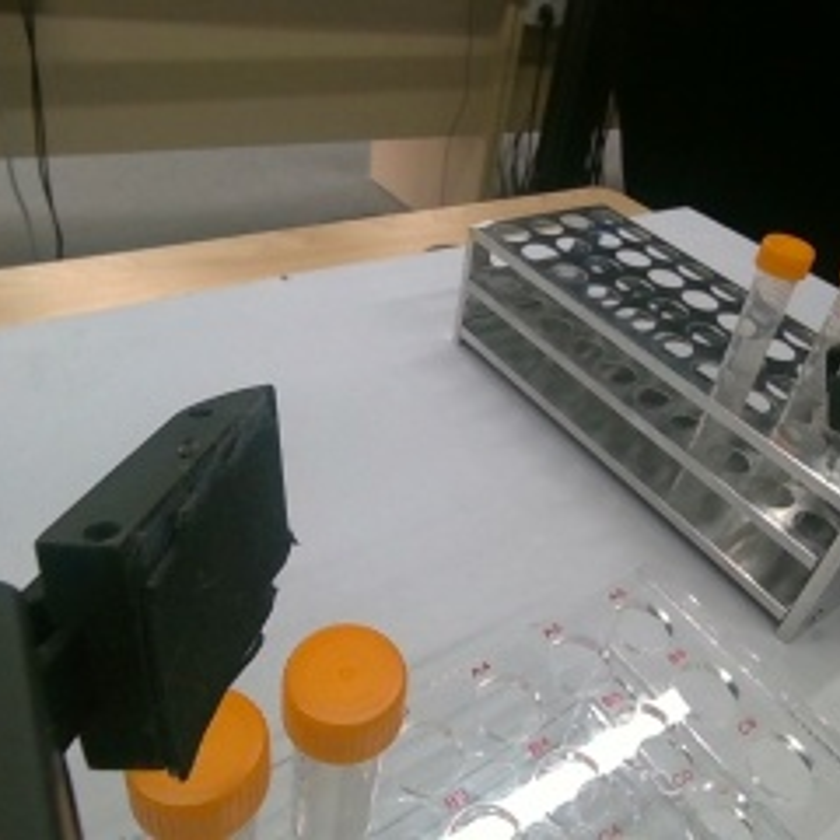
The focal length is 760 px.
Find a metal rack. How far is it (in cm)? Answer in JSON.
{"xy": [596, 313], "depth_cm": 35.2}
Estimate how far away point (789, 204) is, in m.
1.284
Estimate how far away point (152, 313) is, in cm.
41.9
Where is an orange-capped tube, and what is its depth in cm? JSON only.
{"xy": [344, 684], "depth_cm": 12.5}
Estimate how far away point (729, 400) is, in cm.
30.8
